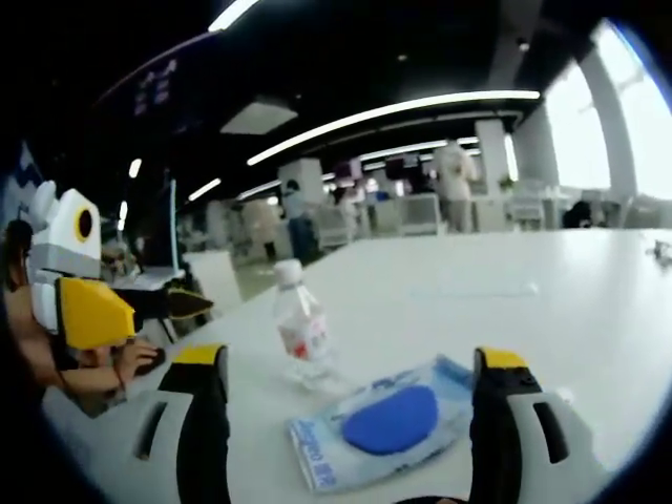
**Question:** Which is nearer in depth, the surface at (426, 222) or the surface at (384, 122)?
**Answer:** the surface at (426, 222)

**Question:** Which is nearer in depth, the surface at (523, 279) or the surface at (355, 342)?
**Answer:** the surface at (355, 342)

**Question:** the depth at the surface at (391, 131)?
**Answer:** Depth: 15.4 feet.

**Question:** Need depth of the surface at (228, 237) from the camera.
**Answer:** I'd estimate 15.7 feet.

